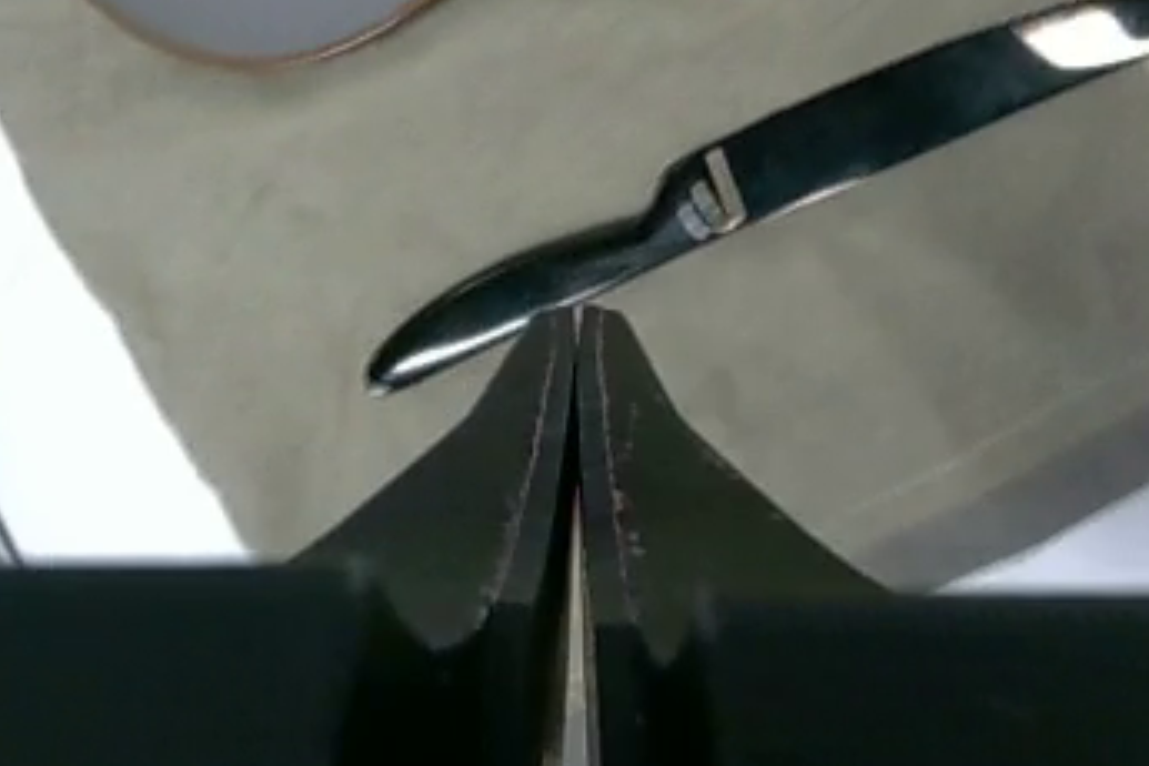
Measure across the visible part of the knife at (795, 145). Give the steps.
Physical span ≈ 1.9 cm
Endpoints: (780, 111), (819, 199)
Apparent span = √((819 − 780)² + (199 − 111)²) = 96 px
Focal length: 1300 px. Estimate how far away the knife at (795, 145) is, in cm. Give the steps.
Depth = focal length × physical span ÷ apparent span = 1300 × 1.9 ÷ 96 = 25.7 cm
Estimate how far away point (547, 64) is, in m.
0.287
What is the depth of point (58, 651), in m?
0.033
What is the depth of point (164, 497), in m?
0.388
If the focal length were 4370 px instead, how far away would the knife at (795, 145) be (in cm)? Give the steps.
Depth = focal length × physical span ÷ apparent span = 4370 × 1.9 ÷ 96 = 86.5 cm
